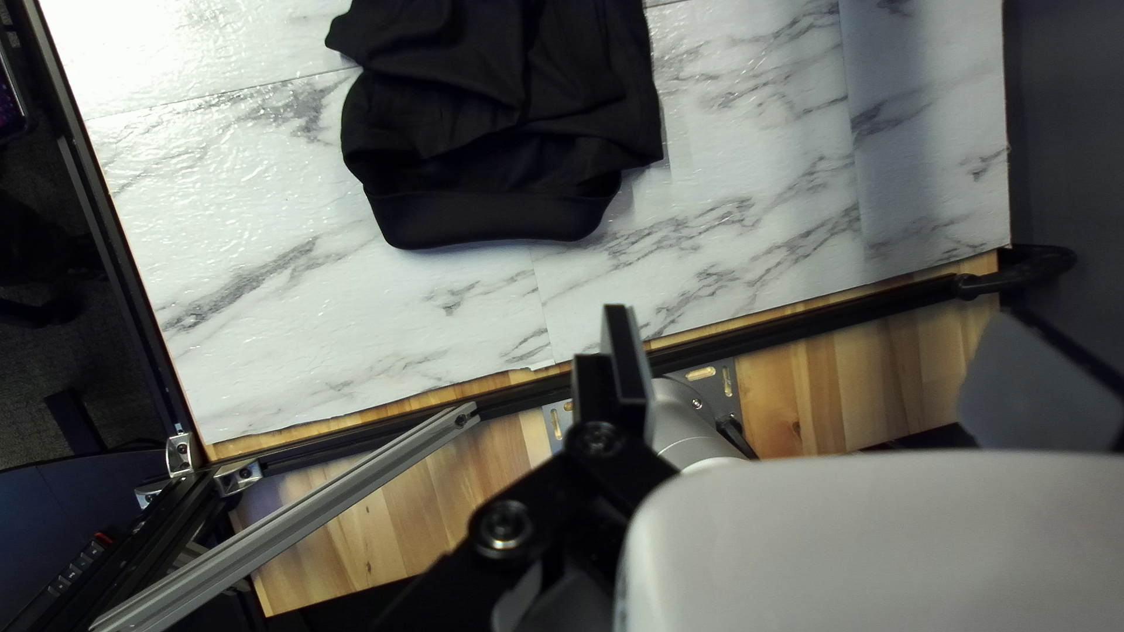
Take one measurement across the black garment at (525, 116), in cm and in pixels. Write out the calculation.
True span ≈ 25.1 cm
Opposite edges: (342, 126), (658, 109)
Apparent span = sqrt((658 - 342)^2 + (126 - 109)^2) = 316 px
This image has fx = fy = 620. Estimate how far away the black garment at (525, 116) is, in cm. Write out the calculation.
Depth = focal length * true span / apparent span = 620 * 25.1 / 316 = 49.2 cm
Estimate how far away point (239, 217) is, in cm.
49.0
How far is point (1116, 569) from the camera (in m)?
0.06
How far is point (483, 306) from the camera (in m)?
0.54
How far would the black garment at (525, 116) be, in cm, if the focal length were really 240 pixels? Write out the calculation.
Depth = focal length * true span / apparent span = 240 * 25.1 / 316 = 19.1 cm
